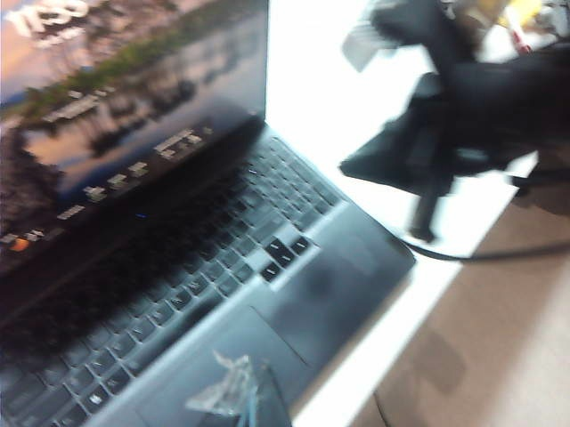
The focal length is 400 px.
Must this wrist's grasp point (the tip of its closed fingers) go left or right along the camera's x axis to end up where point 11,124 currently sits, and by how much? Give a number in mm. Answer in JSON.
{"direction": "left", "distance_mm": 165}

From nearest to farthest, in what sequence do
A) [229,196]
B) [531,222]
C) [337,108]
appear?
[229,196], [337,108], [531,222]

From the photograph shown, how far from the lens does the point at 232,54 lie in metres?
0.36

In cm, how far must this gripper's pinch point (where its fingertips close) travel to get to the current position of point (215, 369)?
26.5

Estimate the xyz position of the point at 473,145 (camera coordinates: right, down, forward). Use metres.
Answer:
(0.100, -0.038, 0.224)

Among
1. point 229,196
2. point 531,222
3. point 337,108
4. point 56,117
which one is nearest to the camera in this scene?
point 56,117

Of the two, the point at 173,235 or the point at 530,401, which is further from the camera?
the point at 530,401

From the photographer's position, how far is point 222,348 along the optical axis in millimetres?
346

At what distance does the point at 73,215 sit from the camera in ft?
1.12

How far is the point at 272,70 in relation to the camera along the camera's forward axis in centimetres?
54.3

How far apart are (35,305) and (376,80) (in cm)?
48.1

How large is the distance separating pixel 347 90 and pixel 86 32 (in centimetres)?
36.5

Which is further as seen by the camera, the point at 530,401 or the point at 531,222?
the point at 531,222

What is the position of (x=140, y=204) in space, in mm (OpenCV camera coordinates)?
(-147, -10, 391)

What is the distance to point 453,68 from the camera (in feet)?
0.75

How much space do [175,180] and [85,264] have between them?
0.12 metres

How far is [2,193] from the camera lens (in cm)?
27.7

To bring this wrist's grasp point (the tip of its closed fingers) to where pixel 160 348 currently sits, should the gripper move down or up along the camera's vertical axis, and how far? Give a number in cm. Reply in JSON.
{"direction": "down", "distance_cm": 7.3}

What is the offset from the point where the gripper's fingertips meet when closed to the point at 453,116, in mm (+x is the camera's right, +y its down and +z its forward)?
(97, -92, 126)

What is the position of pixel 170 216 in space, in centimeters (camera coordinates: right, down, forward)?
(-11.9, 0.2, 39.6)

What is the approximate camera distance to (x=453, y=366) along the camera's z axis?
1.17 metres

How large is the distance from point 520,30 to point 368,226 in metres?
0.48

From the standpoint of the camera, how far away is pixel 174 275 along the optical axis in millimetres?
368

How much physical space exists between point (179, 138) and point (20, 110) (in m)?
0.14

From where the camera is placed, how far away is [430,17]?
212 millimetres

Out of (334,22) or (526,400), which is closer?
(334,22)

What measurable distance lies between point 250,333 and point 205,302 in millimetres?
49
